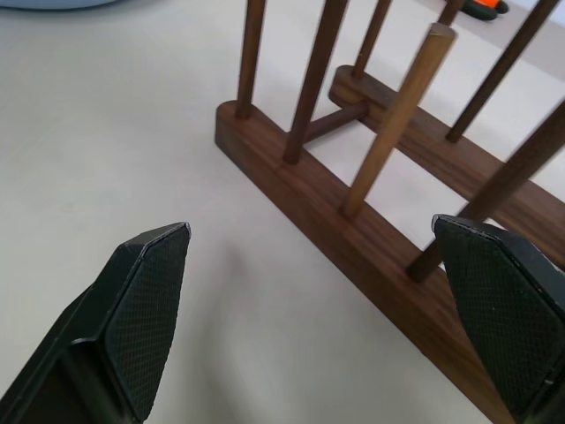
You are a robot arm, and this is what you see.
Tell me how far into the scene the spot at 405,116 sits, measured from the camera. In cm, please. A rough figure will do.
11 centimetres
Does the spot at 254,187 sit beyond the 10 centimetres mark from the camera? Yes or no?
yes
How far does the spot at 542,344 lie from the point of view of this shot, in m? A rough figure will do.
0.06 metres
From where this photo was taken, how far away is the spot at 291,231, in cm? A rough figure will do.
16 centimetres
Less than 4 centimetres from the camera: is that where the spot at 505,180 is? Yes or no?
no
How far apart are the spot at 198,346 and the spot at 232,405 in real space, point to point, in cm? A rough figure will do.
2 centimetres
